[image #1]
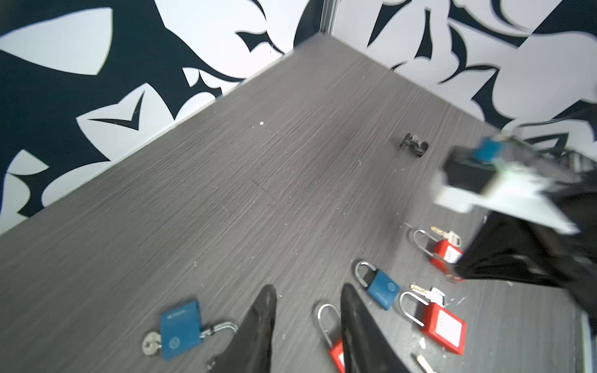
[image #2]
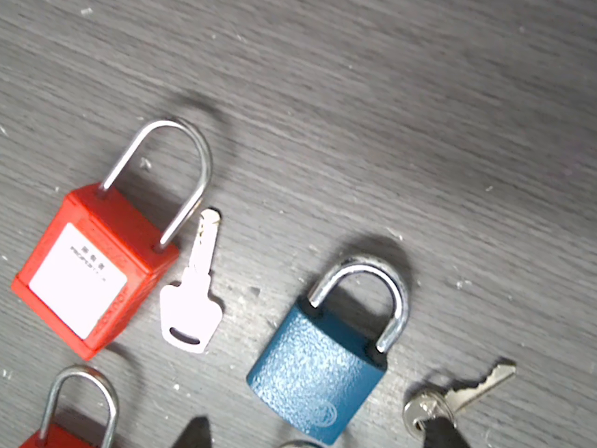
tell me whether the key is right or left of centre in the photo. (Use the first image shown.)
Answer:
right
